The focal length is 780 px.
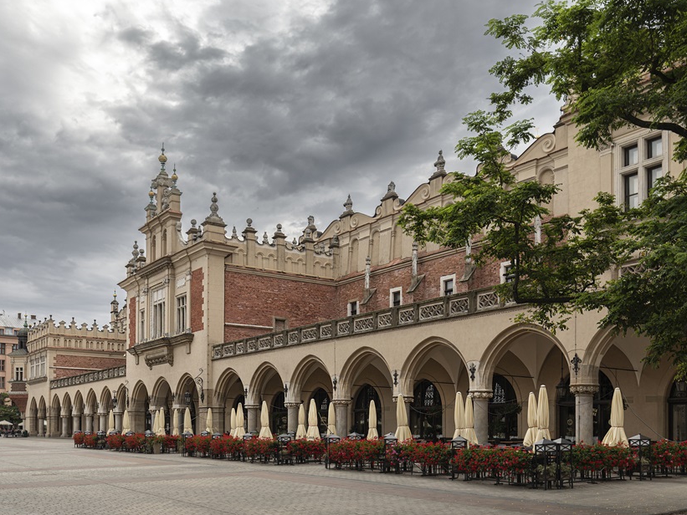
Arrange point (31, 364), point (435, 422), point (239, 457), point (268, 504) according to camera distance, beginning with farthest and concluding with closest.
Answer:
point (31, 364) > point (435, 422) > point (239, 457) > point (268, 504)

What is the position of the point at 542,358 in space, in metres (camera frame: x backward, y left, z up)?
(-28.74, -7.28, -3.68)

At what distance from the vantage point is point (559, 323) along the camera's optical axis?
1549 centimetres

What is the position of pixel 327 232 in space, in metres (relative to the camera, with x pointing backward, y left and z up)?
(-47.49, 0.96, 1.55)

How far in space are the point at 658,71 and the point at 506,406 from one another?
66.3 feet

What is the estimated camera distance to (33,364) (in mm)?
77040

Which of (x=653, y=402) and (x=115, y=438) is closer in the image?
(x=653, y=402)

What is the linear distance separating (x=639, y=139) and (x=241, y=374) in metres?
22.2

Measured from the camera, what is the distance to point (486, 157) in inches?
607

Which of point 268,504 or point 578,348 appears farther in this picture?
point 578,348

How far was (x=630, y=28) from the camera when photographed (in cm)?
1275

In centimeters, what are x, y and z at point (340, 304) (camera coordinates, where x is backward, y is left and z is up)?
(-4523, 19, -273)

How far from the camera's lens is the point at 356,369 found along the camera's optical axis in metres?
31.7

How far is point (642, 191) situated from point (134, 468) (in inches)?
722

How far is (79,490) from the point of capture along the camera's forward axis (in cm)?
1771

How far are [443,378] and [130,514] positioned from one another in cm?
2142

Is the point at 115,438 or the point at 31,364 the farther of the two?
the point at 31,364

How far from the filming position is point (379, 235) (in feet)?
135

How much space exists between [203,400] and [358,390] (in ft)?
28.7

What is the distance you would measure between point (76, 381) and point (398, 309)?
4343 cm

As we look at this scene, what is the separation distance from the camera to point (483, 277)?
3413cm

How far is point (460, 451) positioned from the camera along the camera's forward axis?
63.6ft

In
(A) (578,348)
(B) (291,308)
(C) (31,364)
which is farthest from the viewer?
(C) (31,364)
